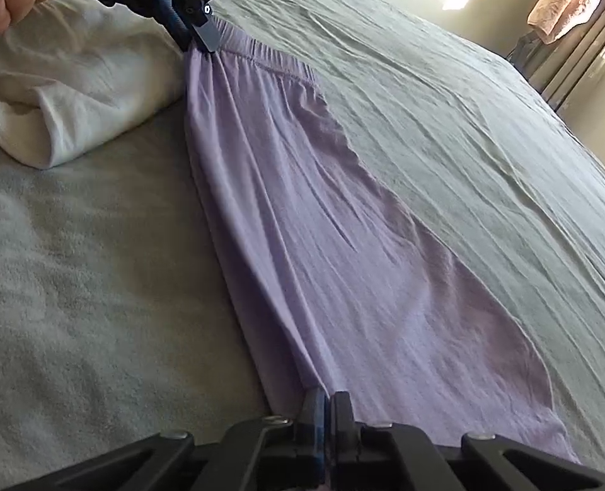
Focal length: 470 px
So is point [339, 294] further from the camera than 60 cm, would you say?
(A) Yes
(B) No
B
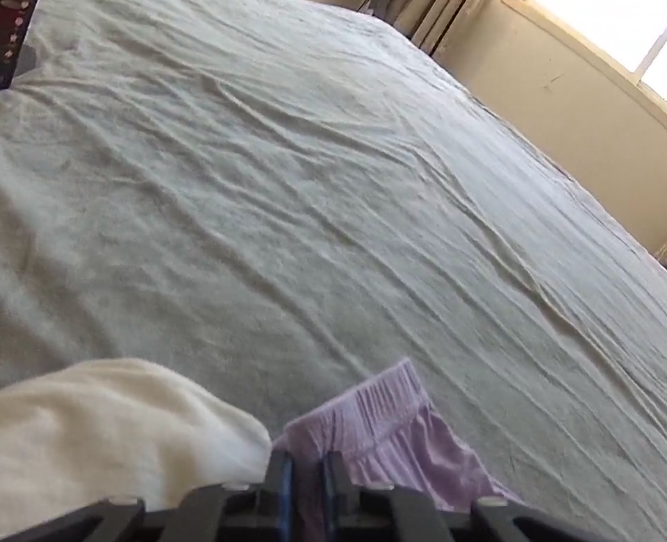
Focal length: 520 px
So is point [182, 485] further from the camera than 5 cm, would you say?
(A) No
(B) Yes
B
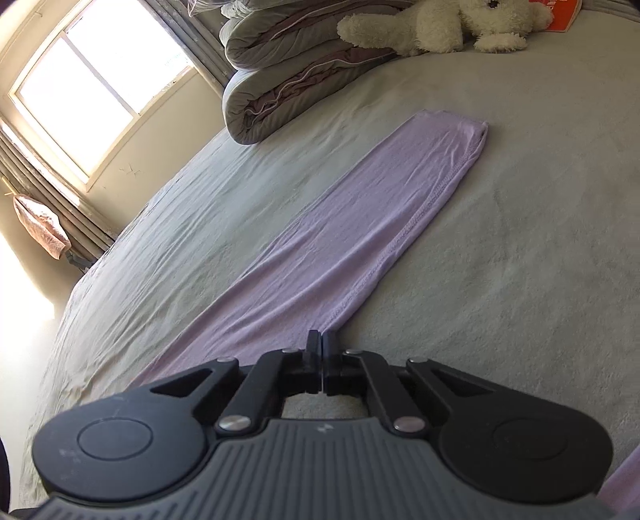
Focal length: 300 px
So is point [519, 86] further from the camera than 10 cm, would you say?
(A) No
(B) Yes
B
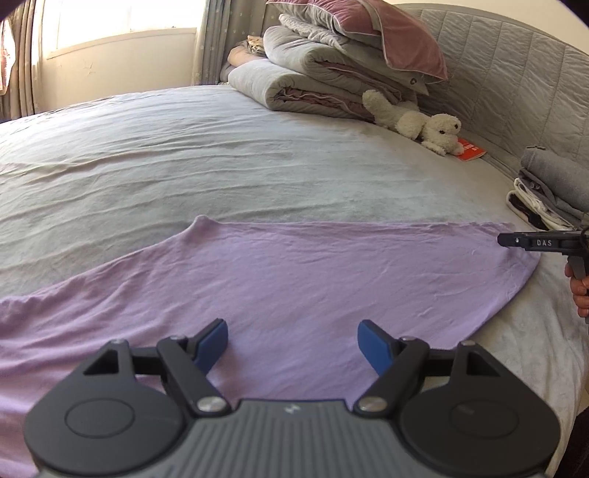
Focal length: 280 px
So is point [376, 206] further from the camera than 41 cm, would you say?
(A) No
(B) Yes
A
